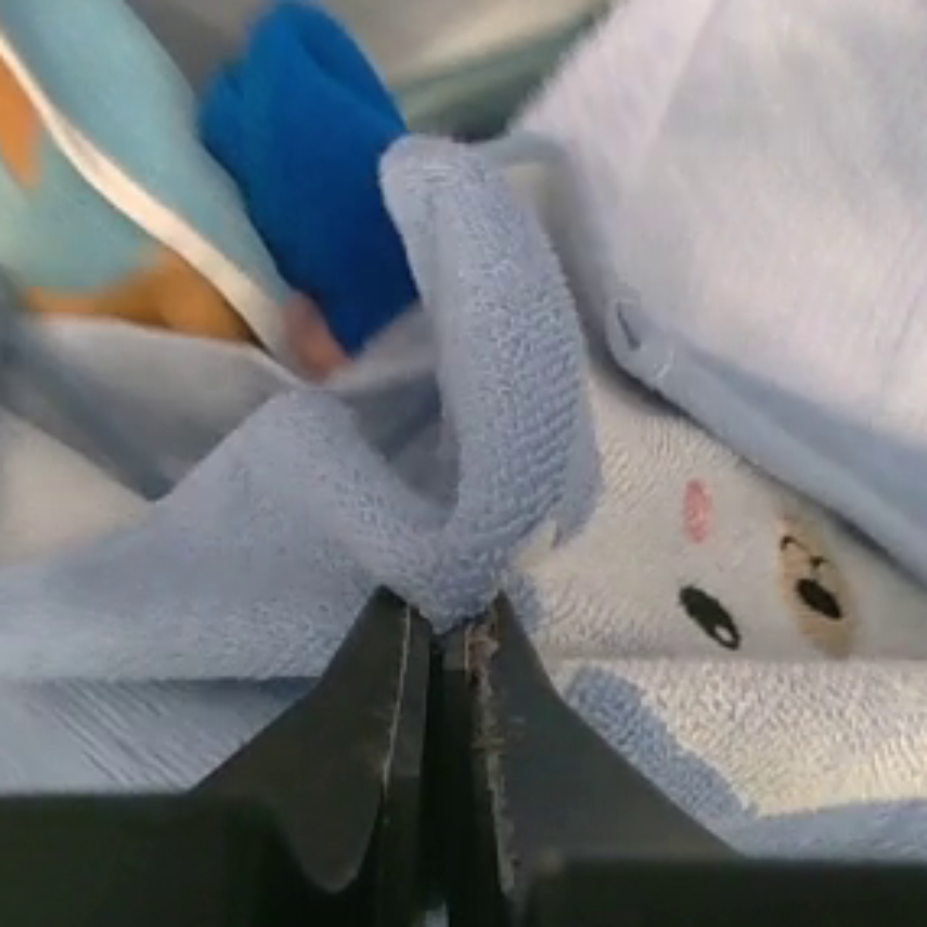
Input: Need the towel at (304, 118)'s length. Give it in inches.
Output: 2.6 in
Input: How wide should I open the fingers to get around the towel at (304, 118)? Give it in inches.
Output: 1.4 in
